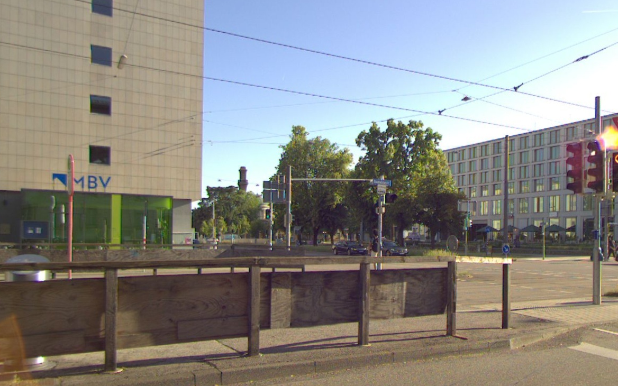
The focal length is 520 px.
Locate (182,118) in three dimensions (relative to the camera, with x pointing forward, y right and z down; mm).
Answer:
(40109, -9202, -5185)

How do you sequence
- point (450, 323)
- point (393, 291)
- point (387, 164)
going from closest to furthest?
point (393, 291) → point (450, 323) → point (387, 164)

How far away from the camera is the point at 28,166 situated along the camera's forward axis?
35880 millimetres

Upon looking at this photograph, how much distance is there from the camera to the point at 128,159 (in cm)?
3838

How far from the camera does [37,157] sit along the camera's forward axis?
36108 mm

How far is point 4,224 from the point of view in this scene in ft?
116

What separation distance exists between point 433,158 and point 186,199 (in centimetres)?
3004

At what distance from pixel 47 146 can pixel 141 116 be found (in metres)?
6.28

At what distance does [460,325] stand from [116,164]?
113 ft

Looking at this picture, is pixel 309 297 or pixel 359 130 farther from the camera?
pixel 359 130

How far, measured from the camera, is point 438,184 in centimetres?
5721

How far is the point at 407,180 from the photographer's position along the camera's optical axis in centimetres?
6222

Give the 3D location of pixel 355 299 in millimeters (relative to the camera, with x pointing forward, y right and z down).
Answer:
(6377, 591, 1272)

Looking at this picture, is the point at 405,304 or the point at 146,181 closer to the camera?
the point at 405,304

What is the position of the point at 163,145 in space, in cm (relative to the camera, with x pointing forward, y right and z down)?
(3944, -1041, -326)

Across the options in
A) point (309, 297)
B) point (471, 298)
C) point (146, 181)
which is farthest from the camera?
point (146, 181)

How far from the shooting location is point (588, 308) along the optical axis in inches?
377

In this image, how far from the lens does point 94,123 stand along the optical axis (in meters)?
37.7

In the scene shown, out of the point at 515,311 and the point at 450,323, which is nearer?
the point at 450,323

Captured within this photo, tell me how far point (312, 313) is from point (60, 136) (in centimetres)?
3511

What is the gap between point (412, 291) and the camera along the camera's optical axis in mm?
6709

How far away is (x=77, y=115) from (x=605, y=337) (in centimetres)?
3667

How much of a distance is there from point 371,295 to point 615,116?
7595mm
